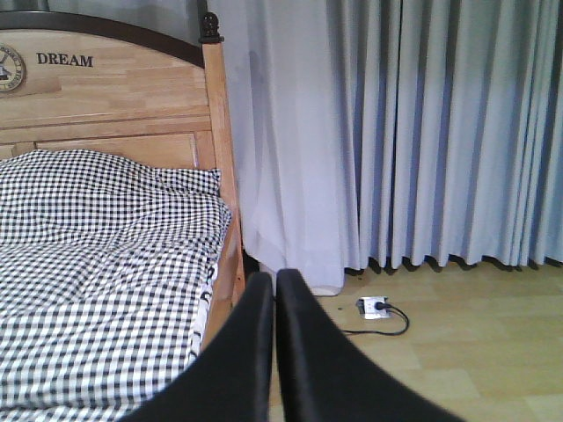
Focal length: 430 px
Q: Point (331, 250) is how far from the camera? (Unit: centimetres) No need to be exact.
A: 176 cm or so.
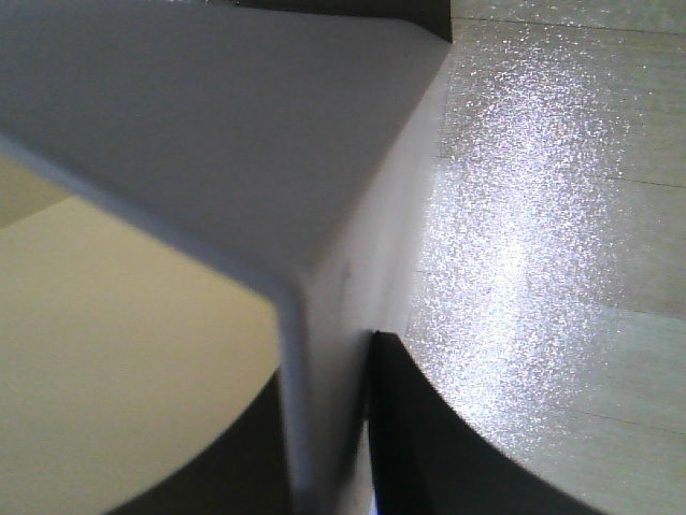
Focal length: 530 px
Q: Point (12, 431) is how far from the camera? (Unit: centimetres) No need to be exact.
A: 24 cm or so.
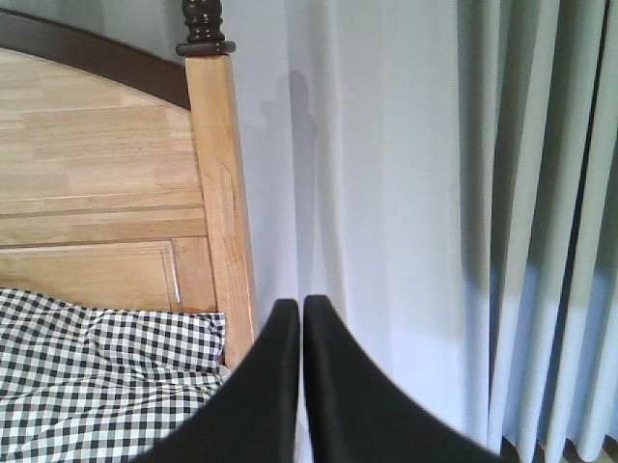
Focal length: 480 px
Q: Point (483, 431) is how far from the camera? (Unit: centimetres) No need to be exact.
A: 115 cm or so.
